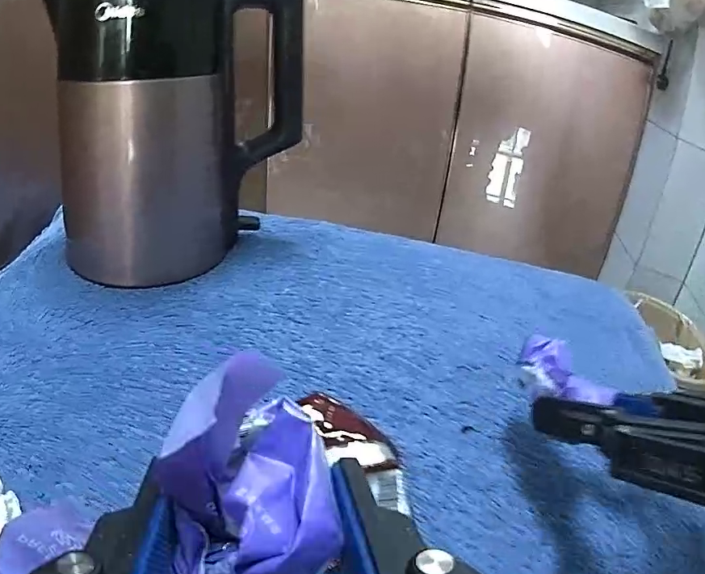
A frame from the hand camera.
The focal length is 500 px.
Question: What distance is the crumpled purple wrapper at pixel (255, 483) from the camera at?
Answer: Maybe 0.100 metres.

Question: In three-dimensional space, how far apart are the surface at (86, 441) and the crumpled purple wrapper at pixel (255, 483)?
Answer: approx 0.183 metres

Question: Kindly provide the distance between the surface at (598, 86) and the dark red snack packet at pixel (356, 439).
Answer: 1.097 metres

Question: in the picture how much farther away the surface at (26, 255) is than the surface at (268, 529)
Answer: The surface at (26, 255) is 0.284 metres farther back.

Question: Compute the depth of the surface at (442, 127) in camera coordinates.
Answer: 1.114 metres from the camera.

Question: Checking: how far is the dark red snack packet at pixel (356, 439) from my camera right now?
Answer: I'd say 0.223 metres.

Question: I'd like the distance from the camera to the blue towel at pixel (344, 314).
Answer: 0.369 metres.

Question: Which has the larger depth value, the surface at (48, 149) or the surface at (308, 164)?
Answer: The more distant is the surface at (308, 164).

